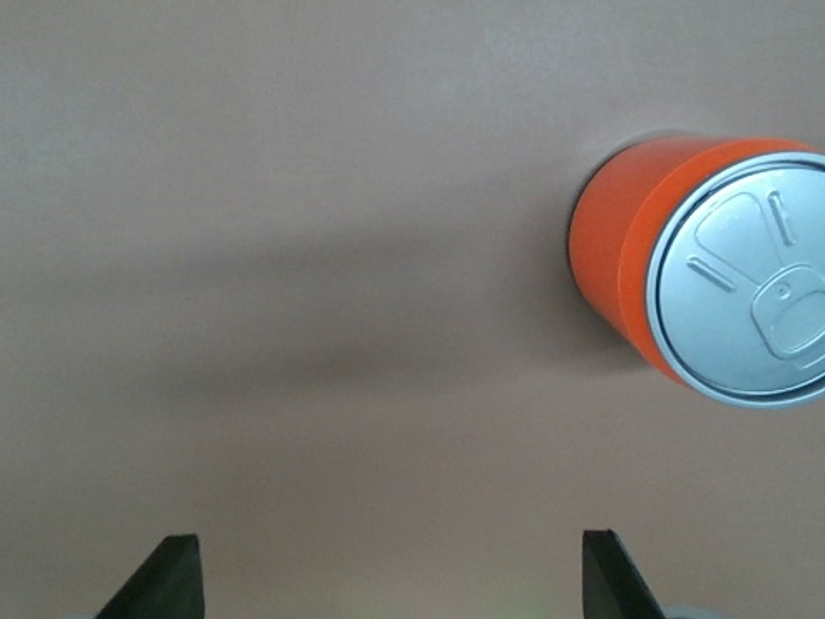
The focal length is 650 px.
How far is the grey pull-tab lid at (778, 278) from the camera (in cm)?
41.7
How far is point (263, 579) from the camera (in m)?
0.694
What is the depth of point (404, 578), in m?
0.693
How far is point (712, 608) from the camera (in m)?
0.701
